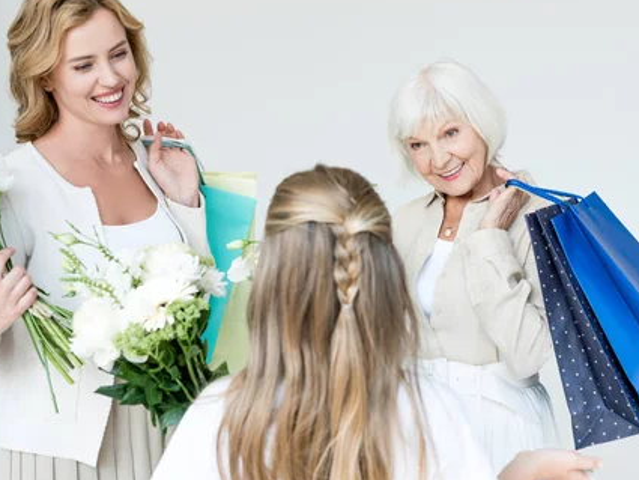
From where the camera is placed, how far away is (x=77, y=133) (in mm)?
2563

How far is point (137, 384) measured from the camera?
2168mm

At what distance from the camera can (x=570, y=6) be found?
5743mm

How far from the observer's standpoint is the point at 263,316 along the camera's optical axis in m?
1.86

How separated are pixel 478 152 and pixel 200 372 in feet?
2.82

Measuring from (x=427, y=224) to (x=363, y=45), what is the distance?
10.1ft

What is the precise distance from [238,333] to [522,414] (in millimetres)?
667

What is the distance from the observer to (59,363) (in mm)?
2291

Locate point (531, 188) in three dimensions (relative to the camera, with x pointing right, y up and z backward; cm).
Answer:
(45, 11, -247)

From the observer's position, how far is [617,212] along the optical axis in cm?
588

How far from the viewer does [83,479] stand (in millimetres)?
2397

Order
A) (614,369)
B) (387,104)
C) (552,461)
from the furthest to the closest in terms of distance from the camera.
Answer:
1. (387,104)
2. (614,369)
3. (552,461)

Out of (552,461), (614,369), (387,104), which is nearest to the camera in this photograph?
(552,461)

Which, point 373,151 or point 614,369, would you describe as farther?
point 373,151

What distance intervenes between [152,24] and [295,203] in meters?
4.02

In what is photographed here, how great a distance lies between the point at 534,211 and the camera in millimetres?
2408

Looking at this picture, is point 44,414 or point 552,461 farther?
point 44,414

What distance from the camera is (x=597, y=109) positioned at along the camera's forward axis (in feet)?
18.9

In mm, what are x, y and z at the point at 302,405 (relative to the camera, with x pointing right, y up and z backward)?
(-26, -263, -1841)

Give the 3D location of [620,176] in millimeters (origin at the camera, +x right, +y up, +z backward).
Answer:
(1504, 316, -5788)

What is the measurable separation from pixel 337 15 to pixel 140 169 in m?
3.26

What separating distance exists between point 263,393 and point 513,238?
950 mm

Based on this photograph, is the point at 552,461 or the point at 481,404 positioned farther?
the point at 481,404
